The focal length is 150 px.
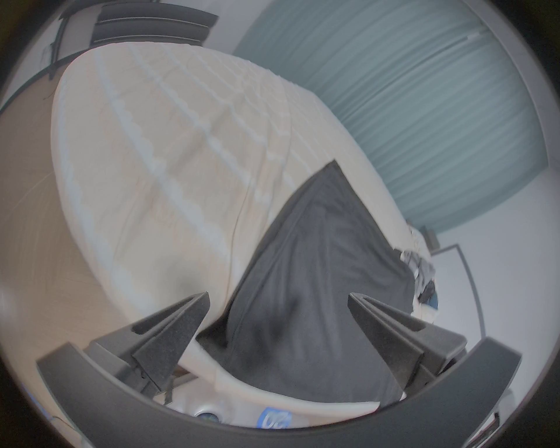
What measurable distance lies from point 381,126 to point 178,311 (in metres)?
1.643

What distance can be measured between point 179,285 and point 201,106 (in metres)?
0.230

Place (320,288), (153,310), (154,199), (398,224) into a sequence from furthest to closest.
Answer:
(398,224) → (320,288) → (154,199) → (153,310)

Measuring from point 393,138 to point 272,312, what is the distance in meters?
1.626

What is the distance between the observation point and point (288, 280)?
14.8cm

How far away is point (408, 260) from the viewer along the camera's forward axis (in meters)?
0.547

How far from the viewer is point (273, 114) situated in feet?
0.939

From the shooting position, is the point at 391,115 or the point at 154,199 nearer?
the point at 154,199

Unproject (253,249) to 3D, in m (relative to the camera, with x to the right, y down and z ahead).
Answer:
(-0.024, 0.024, 0.139)

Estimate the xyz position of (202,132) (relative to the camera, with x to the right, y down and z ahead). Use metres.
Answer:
(-0.093, -0.111, 0.153)

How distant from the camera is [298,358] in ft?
0.409

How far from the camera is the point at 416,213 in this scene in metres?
1.319

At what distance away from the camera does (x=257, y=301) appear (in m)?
0.124

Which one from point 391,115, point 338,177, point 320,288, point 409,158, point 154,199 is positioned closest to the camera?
point 154,199

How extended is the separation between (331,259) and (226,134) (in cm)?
22.1

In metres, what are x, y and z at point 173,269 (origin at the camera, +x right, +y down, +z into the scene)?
(-0.079, 0.034, 0.095)

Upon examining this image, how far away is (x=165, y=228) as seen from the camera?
10.1cm

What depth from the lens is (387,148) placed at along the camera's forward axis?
112.8 centimetres

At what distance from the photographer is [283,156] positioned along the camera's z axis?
229 millimetres

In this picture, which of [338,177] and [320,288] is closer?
[320,288]

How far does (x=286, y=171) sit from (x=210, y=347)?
0.761ft

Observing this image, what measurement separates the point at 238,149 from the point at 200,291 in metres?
0.169
